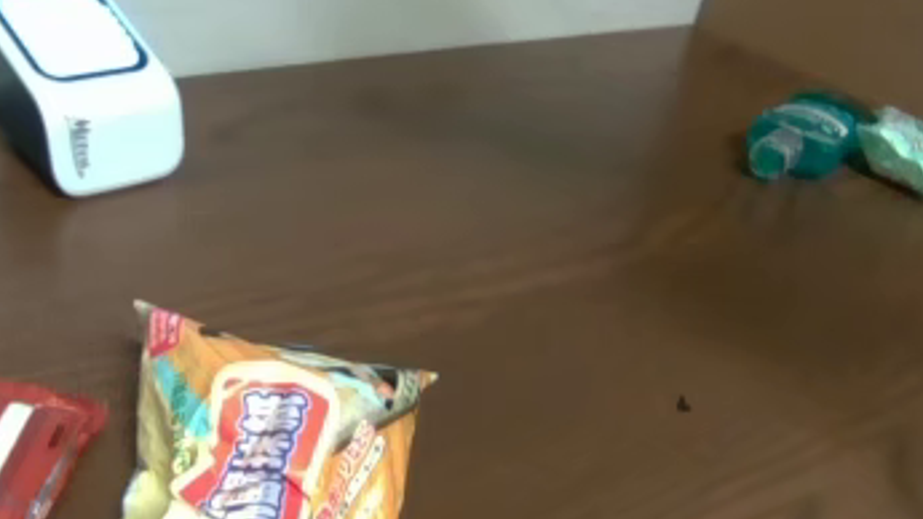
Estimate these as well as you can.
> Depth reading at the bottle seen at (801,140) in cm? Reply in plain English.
In camera coordinates, the bottle seen at (801,140) has a depth of 69.5 cm.
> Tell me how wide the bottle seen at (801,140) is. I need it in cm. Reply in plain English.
Width-wise, the bottle seen at (801,140) comes in at 8.5 cm.
